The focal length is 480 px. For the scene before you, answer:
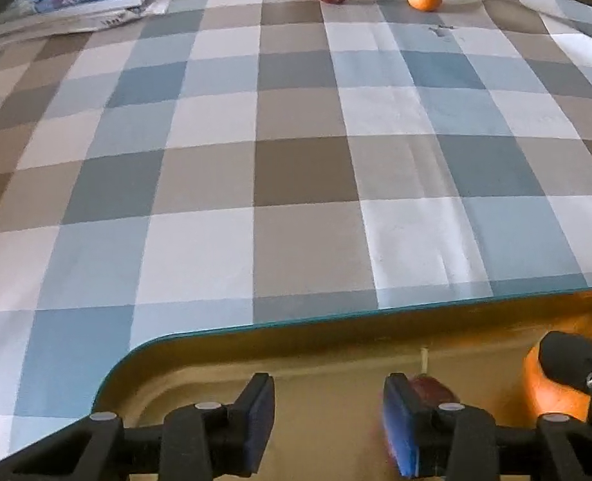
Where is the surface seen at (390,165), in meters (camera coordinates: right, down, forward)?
(0.060, -0.049, 0.303)

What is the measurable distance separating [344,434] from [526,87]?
13.16 inches

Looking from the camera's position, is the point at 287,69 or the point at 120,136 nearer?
the point at 120,136

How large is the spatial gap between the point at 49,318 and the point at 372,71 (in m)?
0.305

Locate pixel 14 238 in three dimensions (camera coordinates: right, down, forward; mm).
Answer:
(-185, -4, 277)

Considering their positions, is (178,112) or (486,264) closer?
(486,264)

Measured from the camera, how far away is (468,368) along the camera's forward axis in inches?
8.16

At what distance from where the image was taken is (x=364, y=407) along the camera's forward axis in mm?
199

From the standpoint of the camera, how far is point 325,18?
450 millimetres

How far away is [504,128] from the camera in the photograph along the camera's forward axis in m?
0.330

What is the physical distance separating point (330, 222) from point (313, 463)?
0.136 metres

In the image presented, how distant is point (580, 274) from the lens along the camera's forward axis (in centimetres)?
24.4

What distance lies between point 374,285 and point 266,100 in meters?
0.180

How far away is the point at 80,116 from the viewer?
0.358 metres

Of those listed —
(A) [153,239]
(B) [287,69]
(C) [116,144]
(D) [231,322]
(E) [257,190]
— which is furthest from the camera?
(B) [287,69]

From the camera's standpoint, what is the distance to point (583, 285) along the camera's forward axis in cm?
23.9

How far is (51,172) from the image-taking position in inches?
12.42

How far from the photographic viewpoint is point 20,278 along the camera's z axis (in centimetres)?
25.6

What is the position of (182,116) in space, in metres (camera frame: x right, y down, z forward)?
(-0.086, -0.093, 0.346)

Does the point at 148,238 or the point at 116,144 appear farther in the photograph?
the point at 116,144

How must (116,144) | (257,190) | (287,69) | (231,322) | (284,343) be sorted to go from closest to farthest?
(284,343)
(231,322)
(257,190)
(116,144)
(287,69)

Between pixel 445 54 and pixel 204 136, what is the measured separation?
232 millimetres

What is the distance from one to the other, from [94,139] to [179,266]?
0.490 feet
